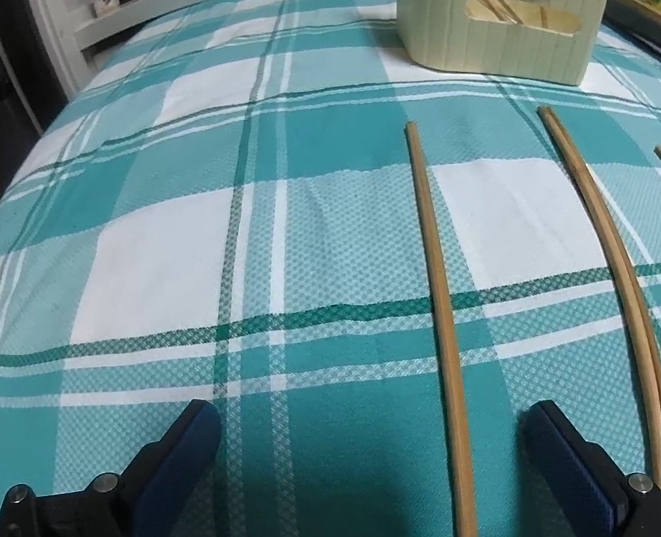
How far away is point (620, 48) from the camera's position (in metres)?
0.32

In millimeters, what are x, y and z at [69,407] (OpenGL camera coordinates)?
(-110, -53, -115)

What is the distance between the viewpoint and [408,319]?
0.407 ft

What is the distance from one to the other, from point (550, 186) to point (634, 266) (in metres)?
0.06

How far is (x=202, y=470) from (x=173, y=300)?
0.07 meters

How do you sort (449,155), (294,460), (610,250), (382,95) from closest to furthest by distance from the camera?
(294,460), (610,250), (449,155), (382,95)

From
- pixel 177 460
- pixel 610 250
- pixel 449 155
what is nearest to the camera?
pixel 177 460

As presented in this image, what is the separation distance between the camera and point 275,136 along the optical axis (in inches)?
7.85

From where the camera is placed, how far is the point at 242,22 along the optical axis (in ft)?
1.25

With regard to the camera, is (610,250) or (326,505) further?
(610,250)

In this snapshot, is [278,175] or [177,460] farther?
[278,175]

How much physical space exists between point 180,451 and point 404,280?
0.10 metres

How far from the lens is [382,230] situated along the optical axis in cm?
14.9

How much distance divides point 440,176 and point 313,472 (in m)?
0.14

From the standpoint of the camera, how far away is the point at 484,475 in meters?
0.09

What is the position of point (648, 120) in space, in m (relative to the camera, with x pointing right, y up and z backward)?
(0.263, 0.137, -0.206)

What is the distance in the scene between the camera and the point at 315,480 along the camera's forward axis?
0.311 ft

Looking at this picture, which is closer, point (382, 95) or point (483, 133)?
point (483, 133)

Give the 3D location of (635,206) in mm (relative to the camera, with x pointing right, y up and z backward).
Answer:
(164, 39, -148)

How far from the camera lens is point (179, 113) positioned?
0.24 m

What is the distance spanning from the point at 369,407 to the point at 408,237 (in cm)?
7.0

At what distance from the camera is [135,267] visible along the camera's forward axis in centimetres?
15.3

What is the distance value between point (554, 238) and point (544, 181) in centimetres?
4.0
